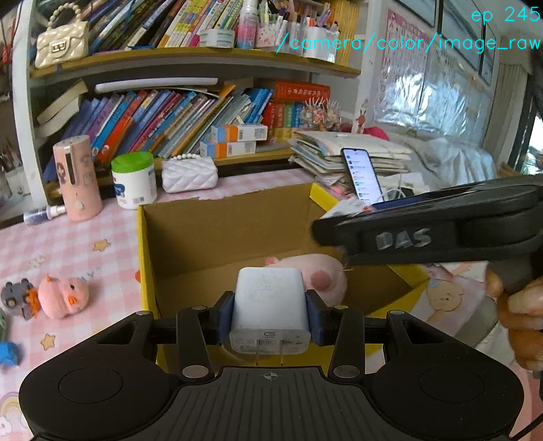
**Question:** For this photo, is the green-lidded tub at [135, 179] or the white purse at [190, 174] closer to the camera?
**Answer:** The green-lidded tub

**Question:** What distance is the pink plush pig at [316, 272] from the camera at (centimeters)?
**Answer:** About 26.5 centimeters

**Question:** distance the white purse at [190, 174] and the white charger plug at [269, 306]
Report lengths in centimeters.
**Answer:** About 46.6 centimeters

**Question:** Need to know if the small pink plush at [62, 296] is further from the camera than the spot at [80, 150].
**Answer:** No

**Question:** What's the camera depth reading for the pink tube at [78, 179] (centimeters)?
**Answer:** About 39.0 centimeters

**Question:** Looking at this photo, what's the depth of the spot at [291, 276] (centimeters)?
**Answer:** About 14.6 centimeters

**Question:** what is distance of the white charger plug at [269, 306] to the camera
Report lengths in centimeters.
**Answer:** About 12.8 centimeters

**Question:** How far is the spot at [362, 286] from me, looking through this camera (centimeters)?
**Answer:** About 27.8 centimeters

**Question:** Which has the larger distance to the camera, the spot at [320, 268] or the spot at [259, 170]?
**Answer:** The spot at [259, 170]

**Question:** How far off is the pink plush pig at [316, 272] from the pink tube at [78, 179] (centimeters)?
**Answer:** About 45.8 centimeters

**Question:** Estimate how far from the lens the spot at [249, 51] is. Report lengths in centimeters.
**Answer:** About 53.1 centimeters

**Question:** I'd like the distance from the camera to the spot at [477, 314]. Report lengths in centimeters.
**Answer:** About 32.2 centimeters

